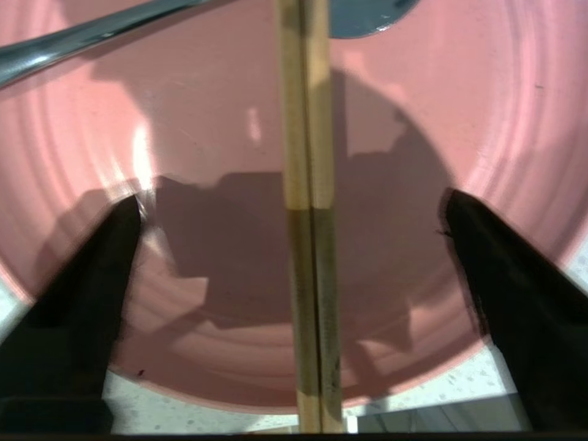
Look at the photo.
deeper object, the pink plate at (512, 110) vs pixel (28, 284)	pink plate at (512, 110)
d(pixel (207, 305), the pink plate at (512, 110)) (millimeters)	126
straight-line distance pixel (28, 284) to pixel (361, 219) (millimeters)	112
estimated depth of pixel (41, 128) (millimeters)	126
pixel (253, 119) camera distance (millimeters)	140
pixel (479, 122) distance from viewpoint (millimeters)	144
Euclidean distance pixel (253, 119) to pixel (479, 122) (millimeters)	78
